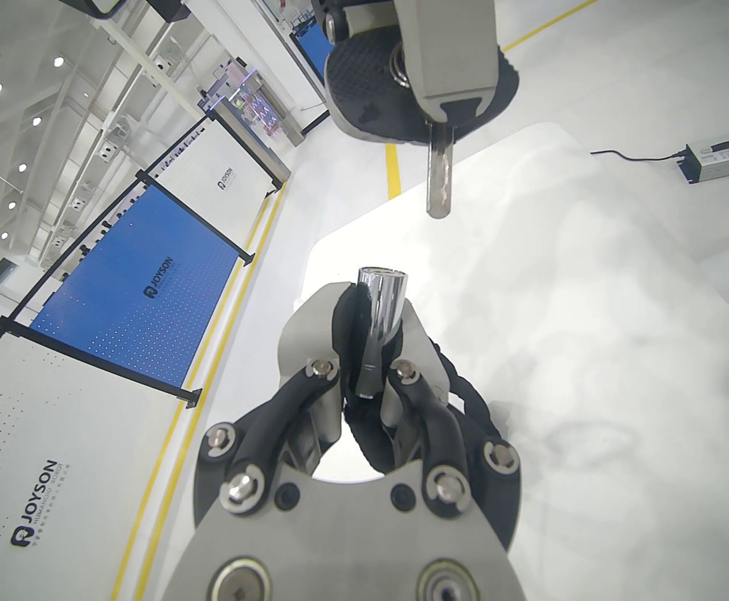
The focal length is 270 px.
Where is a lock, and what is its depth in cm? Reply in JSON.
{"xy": [384, 296], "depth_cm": 9.9}
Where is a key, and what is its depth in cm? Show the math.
Location: (438, 181)
Endpoints: (437, 218), (442, 124)
Size in the image = √((442 − 437)² + (218 − 124)²) = 94 px
Actual size ≈ 2.7 cm
Depth = focal length × actual size ÷ size in the image = 270 × 2.7 ÷ 94 = 7.8 cm
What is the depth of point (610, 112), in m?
1.177
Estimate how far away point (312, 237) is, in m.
2.315
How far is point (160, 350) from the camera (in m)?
1.938
